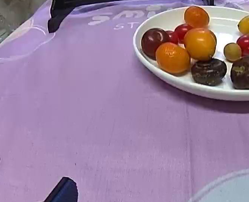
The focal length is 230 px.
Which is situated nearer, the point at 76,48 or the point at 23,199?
the point at 23,199

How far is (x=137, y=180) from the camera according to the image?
0.642 feet

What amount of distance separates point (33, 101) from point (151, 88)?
160mm

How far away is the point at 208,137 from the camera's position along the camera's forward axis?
0.702ft

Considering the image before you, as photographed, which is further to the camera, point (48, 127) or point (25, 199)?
point (48, 127)

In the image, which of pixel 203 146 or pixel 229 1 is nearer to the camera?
pixel 203 146

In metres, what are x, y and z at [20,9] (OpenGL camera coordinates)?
(-0.637, 0.539, -1.205)

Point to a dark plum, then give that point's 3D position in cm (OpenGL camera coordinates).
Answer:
(153, 42), at (3.6, 7.6, -28.9)

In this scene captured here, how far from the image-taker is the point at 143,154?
0.704ft

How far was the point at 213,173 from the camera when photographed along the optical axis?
18.5cm

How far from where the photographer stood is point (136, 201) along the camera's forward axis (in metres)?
0.181

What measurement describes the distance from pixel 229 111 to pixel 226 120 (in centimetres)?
1.6

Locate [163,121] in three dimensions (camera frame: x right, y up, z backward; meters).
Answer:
(0.041, -0.021, -0.240)

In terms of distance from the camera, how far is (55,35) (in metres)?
0.451

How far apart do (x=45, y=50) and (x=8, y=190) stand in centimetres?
27.1

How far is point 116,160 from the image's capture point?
0.704 feet

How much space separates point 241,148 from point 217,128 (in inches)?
1.32

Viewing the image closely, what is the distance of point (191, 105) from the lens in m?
0.250
